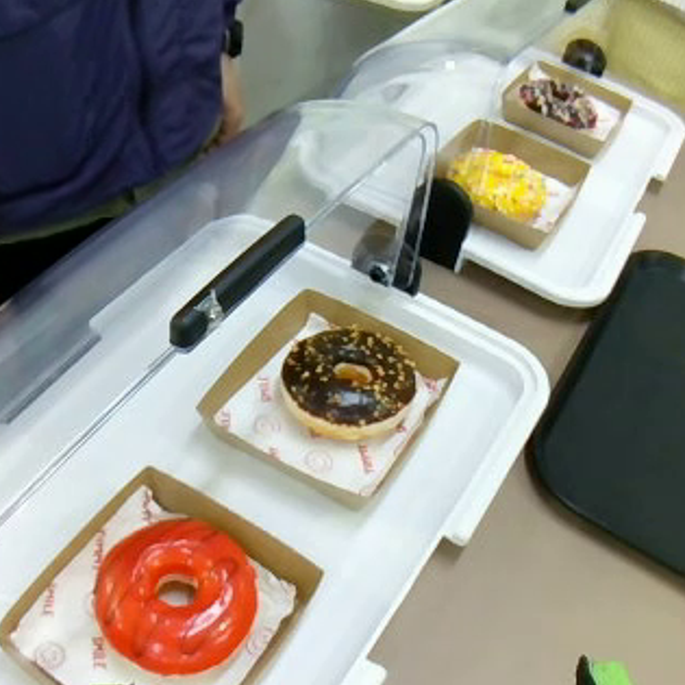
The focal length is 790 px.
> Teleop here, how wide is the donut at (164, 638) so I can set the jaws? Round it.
About 0.09 metres across.
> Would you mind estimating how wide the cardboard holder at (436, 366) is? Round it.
I'd put it at 0.14 metres.
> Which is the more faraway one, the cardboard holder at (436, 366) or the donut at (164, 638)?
That's the cardboard holder.
